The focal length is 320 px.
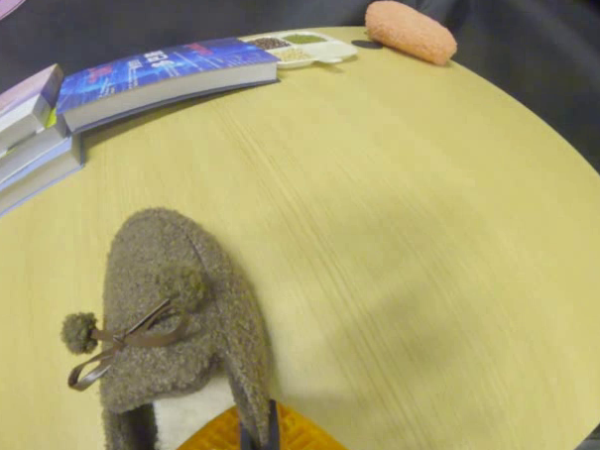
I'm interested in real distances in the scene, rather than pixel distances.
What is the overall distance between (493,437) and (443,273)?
141mm

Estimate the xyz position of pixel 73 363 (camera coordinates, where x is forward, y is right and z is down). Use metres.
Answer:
(0.173, -0.164, 0.107)

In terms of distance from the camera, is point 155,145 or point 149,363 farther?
point 155,145

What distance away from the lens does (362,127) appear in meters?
0.325

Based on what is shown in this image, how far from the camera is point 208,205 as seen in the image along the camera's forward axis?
258mm

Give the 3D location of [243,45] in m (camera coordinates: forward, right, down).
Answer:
(0.418, -0.073, -0.321)

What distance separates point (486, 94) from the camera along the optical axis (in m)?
0.415

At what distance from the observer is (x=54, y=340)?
0.599ft

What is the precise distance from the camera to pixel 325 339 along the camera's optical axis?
0.189 m

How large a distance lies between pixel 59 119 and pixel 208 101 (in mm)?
181

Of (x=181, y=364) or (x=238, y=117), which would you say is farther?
(x=238, y=117)

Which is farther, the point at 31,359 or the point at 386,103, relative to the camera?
the point at 386,103

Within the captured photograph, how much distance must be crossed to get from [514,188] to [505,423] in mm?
246

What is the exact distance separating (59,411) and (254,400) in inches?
6.88

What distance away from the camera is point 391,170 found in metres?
0.283

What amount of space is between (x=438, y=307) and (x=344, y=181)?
13.8cm

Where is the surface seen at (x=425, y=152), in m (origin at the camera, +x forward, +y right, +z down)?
(0.303, 0.125, -0.088)

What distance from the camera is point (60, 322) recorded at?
0.192 metres

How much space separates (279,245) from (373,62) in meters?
0.407

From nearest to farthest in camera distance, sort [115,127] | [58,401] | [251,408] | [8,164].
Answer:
[251,408], [58,401], [8,164], [115,127]

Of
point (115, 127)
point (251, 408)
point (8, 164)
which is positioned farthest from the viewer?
point (115, 127)

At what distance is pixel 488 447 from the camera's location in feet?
0.450

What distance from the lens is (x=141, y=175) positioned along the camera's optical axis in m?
0.286
